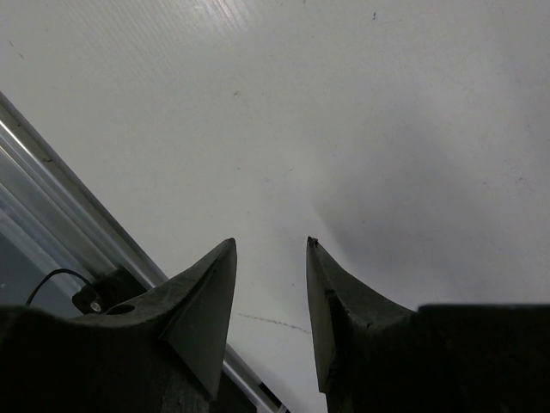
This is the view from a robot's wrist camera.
range to point <311, 70>	0.175 meters
range to point <260, 148>	0.202 meters
range to point <195, 195>	0.228 meters
range to point <329, 207>	0.212 meters
range to point <354, 302>	0.080 meters
